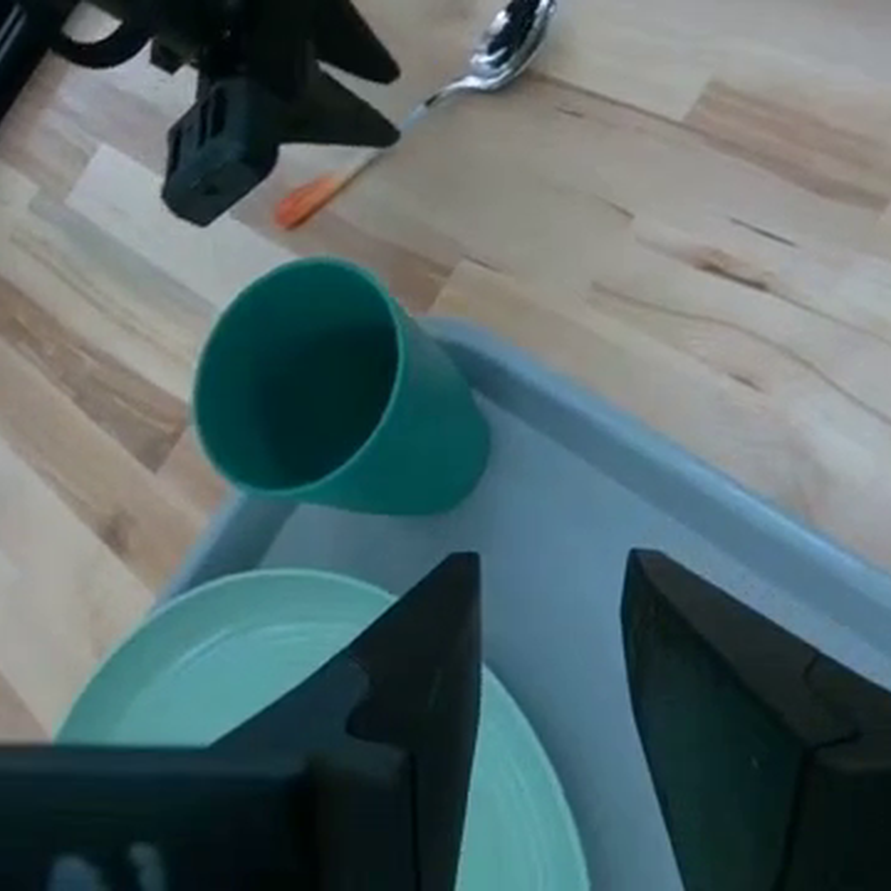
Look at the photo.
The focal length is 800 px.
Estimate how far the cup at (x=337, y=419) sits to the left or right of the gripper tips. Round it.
left by 7 centimeters
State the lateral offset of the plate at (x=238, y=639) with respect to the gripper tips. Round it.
left by 12 centimeters
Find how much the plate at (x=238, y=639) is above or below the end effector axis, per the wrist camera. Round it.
down by 14 centimeters
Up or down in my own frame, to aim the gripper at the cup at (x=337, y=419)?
down
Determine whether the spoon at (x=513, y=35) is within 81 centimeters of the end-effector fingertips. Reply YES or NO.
YES
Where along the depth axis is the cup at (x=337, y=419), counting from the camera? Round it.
31 centimeters
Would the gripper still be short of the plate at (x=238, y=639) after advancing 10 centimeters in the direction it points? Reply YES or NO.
YES
